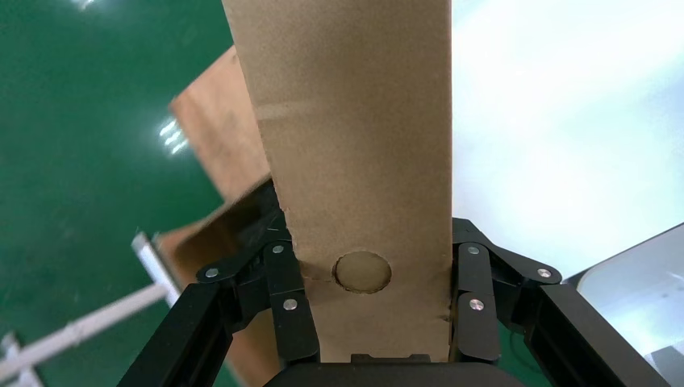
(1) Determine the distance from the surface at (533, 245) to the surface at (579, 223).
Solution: A string stretched from the surface at (533, 245) to the surface at (579, 223) would measure 7.8 cm.
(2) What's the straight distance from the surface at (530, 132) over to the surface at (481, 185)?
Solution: distance from the surface at (530, 132) to the surface at (481, 185) is roughly 10.8 cm
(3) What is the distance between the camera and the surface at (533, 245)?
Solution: The camera is separated from the surface at (533, 245) by 58.6 cm.
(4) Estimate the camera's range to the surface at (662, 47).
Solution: The distance between the lens and the surface at (662, 47) is 48.6 cm.
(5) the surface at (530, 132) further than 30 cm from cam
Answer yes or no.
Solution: Yes.
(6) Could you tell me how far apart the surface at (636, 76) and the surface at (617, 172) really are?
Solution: The distance from the surface at (636, 76) to the surface at (617, 172) is 14.1 cm.
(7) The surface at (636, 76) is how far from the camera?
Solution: In this image, the depth of the surface at (636, 76) is roughly 50.1 cm.
